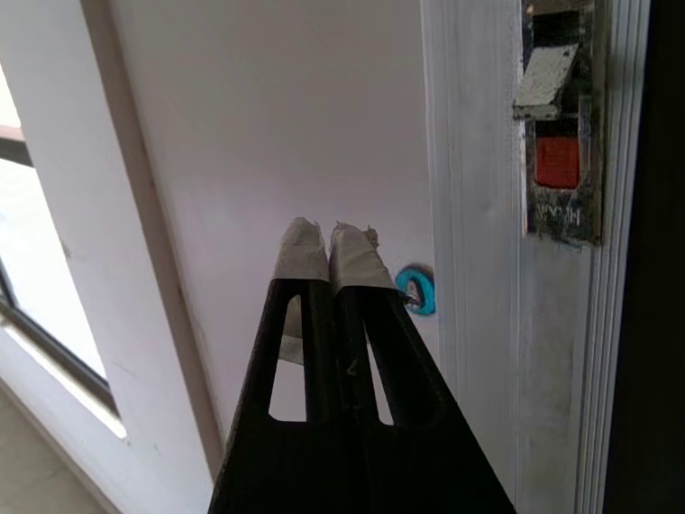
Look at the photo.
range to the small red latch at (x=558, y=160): 170 millimeters.
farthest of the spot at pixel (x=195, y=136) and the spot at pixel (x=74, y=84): The spot at pixel (x=74, y=84).
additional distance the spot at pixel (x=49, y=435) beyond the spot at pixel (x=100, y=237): 1089 millimeters.
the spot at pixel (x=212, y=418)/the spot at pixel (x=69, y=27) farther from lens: The spot at pixel (x=212, y=418).
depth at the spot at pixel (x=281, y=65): 548 millimeters.
